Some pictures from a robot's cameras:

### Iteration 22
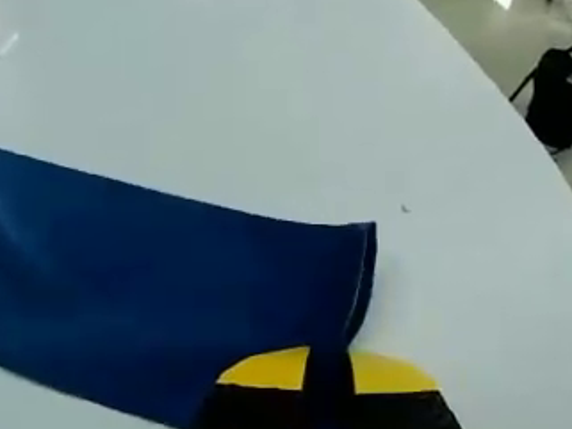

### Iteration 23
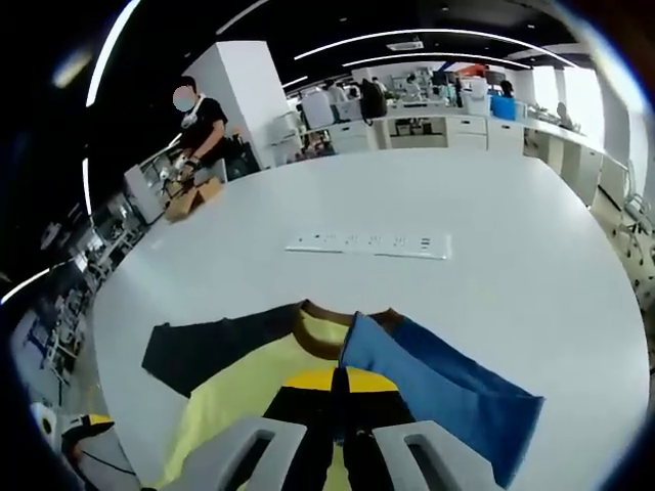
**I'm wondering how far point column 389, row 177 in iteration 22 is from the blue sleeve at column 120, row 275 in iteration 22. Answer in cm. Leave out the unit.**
12.4

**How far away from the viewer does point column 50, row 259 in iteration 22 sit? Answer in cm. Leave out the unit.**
15.2

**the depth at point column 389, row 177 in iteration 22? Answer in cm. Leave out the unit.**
16.3

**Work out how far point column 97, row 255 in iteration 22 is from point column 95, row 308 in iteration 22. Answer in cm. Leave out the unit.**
2.5

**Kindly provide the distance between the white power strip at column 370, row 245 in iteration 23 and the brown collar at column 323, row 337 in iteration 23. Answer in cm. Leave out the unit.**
18.0

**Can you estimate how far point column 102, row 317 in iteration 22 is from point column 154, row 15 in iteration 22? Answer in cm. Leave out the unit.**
24.9

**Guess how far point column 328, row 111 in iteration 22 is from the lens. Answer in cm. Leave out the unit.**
18.7

